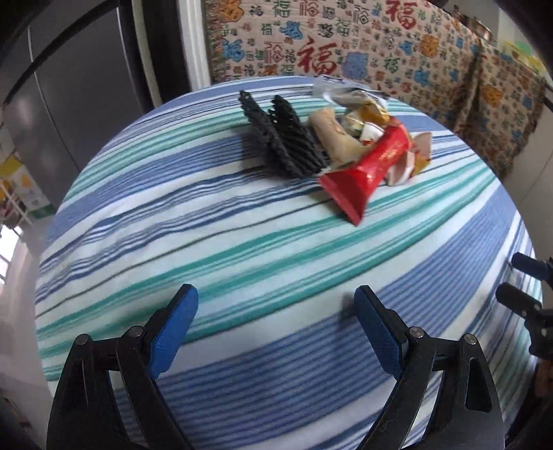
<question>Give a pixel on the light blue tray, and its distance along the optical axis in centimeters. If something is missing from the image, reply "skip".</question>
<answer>skip</answer>
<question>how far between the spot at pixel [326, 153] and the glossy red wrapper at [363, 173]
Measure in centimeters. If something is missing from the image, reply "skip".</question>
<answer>5.9</answer>
